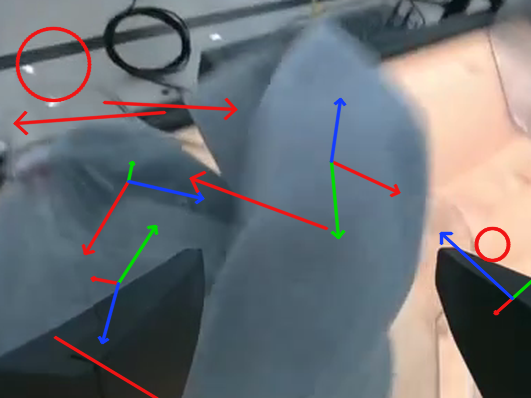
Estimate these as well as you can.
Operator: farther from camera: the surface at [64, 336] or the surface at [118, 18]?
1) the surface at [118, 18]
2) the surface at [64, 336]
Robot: 1) the surface at [118, 18]
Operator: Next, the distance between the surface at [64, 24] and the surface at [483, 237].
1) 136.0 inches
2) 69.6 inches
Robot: 2) 69.6 inches
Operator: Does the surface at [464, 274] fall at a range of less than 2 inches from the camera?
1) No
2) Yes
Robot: 1) No
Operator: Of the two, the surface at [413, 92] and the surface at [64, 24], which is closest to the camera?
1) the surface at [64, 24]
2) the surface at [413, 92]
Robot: 2) the surface at [413, 92]
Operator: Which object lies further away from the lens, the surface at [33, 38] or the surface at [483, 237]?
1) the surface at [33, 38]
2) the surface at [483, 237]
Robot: 1) the surface at [33, 38]
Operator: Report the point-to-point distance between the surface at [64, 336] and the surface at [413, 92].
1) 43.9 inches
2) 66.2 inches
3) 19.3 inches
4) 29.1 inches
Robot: 3) 19.3 inches
